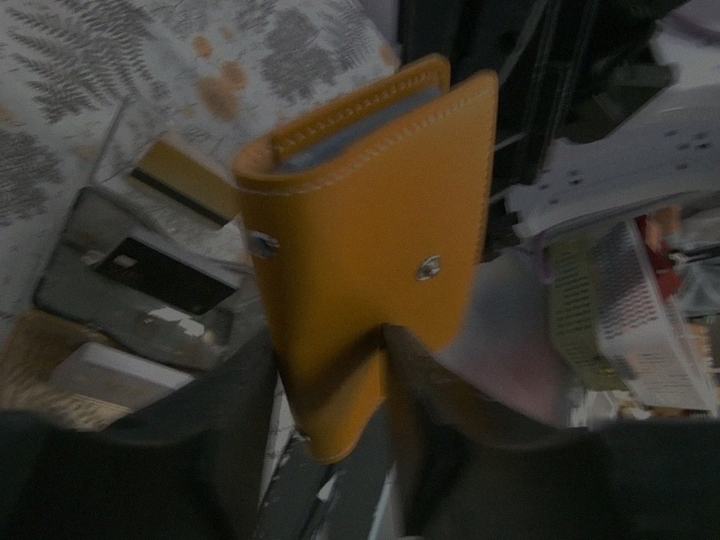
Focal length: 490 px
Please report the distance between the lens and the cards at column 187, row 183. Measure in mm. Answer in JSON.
{"value_mm": 372}
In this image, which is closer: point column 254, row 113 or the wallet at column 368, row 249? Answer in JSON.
{"value": "wallet at column 368, row 249"}
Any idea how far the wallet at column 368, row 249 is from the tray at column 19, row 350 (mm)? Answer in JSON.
{"value_mm": 272}
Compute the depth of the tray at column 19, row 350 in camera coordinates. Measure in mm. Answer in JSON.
{"value_mm": 283}
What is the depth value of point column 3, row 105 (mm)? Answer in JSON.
{"value_mm": 317}
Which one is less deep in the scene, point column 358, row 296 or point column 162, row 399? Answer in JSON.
{"value": "point column 162, row 399"}
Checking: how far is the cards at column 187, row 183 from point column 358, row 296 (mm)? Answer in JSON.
{"value_mm": 291}
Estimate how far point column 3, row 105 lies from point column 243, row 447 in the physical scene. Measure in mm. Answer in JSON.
{"value_mm": 350}
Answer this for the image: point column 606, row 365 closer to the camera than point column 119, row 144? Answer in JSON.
{"value": false}
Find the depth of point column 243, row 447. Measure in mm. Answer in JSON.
{"value_mm": 88}
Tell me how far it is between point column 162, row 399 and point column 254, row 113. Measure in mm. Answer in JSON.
{"value_mm": 456}
